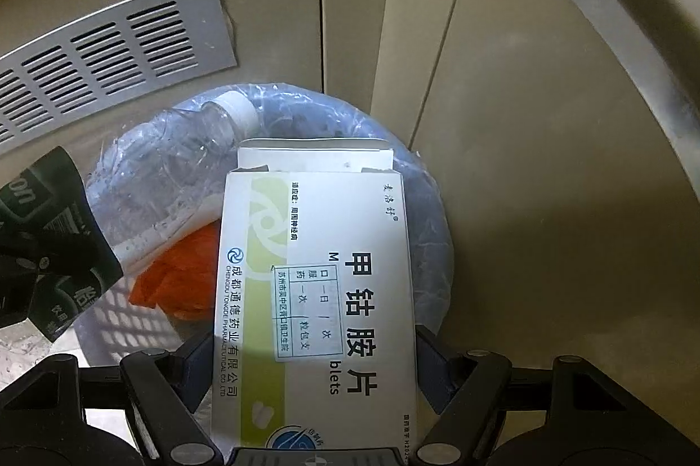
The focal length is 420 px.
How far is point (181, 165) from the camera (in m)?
0.282
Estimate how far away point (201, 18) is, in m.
0.210
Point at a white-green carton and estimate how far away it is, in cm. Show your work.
Position in the image: (314, 367)
Edge pixels: (217, 295), (411, 299)
Size in pixels = sqrt((411 - 217)**2 + (299 - 295)**2) = 194 px
True size ~ 5.9 cm
Depth = focal length * true size / size in pixels = 420 * 5.9 / 194 = 12.8 cm
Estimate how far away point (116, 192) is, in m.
0.264
